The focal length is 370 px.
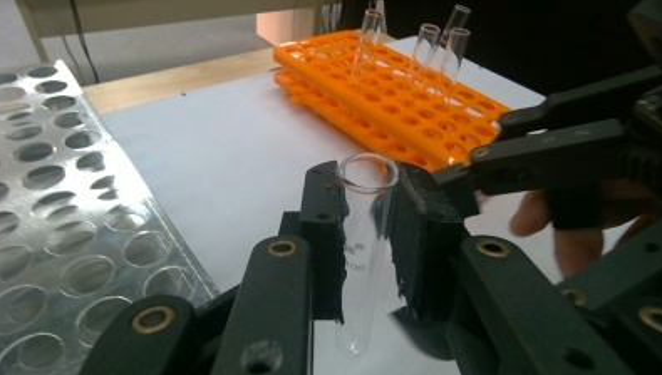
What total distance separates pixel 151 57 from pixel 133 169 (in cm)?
197.9

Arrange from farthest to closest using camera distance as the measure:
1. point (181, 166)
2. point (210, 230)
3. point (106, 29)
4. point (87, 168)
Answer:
1. point (106, 29)
2. point (181, 166)
3. point (210, 230)
4. point (87, 168)

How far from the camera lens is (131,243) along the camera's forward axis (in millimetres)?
156

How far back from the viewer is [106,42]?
1.93 metres

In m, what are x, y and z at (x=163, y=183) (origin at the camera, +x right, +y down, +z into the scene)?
(-0.133, -0.003, 0.286)

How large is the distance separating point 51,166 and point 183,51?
2031mm

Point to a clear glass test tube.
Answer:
[362, 238]

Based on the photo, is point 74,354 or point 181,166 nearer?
point 74,354

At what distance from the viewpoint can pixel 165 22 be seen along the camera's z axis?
1356mm

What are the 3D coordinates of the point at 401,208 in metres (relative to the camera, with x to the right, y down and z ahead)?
(0.019, 0.006, 0.097)

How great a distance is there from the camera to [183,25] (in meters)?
2.21

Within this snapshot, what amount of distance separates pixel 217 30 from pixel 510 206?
2302 millimetres

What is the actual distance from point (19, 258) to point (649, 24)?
0.730 feet

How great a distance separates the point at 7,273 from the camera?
5.44 inches

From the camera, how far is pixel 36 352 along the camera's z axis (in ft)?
0.39

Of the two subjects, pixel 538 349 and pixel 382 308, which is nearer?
pixel 538 349

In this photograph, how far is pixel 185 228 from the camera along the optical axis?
0.26 meters

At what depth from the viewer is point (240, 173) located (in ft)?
1.00
